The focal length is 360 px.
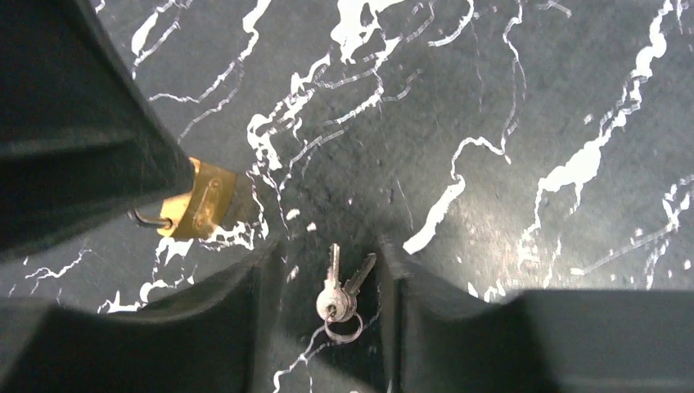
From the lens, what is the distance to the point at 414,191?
16.4 centimetres

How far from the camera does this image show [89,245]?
201 mm

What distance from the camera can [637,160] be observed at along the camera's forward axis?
145mm

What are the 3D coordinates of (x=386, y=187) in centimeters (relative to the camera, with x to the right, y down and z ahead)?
(1.8, -0.6, 16.7)

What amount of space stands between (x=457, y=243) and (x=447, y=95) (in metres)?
0.069

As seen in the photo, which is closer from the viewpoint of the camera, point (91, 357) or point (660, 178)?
point (91, 357)

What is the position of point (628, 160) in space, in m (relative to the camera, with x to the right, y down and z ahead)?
(0.116, -0.017, 0.145)

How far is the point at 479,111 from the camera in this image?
0.529 ft

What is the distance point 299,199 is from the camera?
6.92 inches

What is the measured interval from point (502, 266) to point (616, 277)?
0.044m

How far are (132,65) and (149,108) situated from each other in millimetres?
125

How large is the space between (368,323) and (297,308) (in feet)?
0.114

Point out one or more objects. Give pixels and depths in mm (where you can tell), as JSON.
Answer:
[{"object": "ring", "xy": [348, 340]}, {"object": "padlock", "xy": [196, 201], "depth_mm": 162}]

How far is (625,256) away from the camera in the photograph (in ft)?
0.465

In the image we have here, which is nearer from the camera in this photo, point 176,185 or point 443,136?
point 176,185

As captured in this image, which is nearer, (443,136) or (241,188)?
(443,136)

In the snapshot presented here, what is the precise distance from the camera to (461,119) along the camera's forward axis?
0.163 meters

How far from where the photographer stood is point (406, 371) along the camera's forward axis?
0.085 meters
